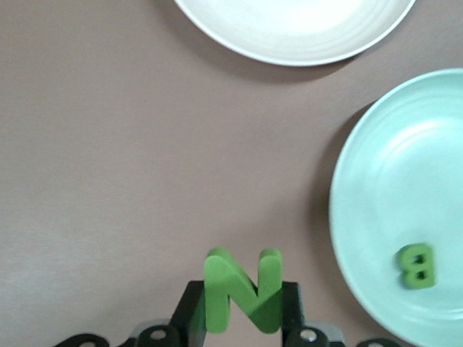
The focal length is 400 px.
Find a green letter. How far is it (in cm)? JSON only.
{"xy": [228, 282], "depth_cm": 14.8}
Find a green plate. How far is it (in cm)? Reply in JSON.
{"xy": [462, 164], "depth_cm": 29.9}
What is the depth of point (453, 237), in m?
0.296
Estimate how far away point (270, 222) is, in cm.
28.5
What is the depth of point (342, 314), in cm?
28.8
